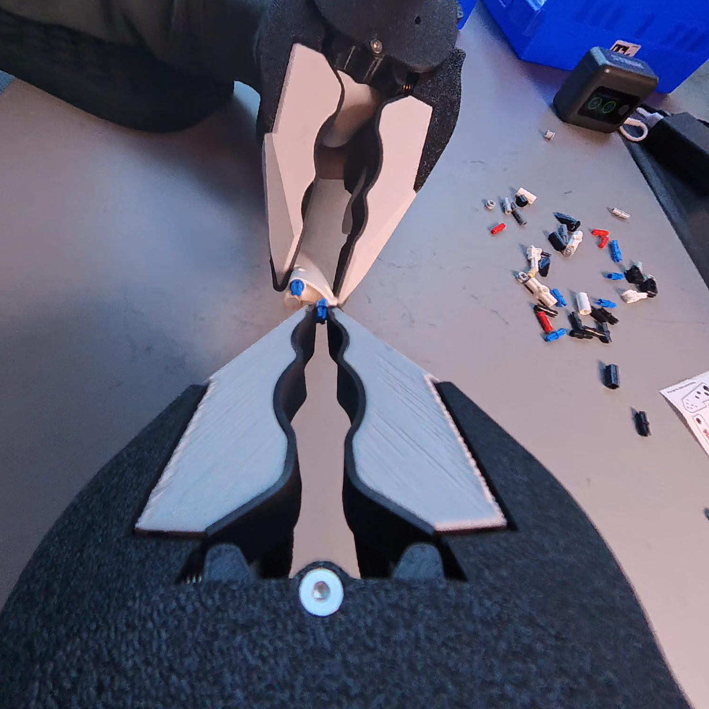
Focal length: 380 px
> Camera distance of point (362,414)?
[A] 95 millimetres
[B] 251 millimetres
[C] 154 millimetres
[D] 58 millimetres
[A] 95 millimetres
> What's the range from the camera to point (169,76)?
[A] 263 millimetres
[B] 447 millimetres
[C] 760 millimetres
[D] 155 millimetres
[A] 263 millimetres
> What is the depth value of point (698,176)?
[A] 1283 millimetres
[B] 766 millimetres
[C] 457 millimetres
[C] 457 millimetres
> what is distance of point (74,346) to the camera
[A] 83 millimetres
[B] 176 millimetres
[B] 176 millimetres
> I'd like to know the distance between point (362,414) and point (475,499).
[A] 16 millimetres
[B] 33 millimetres
[B] 33 millimetres
